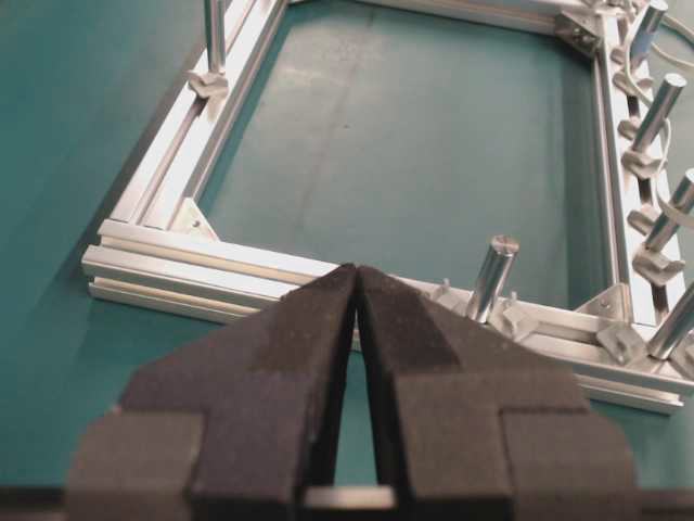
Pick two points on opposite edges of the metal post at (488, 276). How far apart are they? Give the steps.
Real span: about 1.2 cm
Opposite edges: (479, 273), (504, 283)
Apparent span = sqrt((504 - 479)^2 + (283 - 273)^2) = 27 px
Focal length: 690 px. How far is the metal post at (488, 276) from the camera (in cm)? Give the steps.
Depth = focal length * real span / apparent span = 690 * 1.2 / 27 = 30.7 cm
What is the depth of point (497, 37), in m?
0.553
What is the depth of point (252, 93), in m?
0.479
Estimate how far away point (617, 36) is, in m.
0.521
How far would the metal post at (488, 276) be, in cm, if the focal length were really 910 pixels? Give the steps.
Depth = focal length * real span / apparent span = 910 * 1.2 / 27 = 40.4 cm
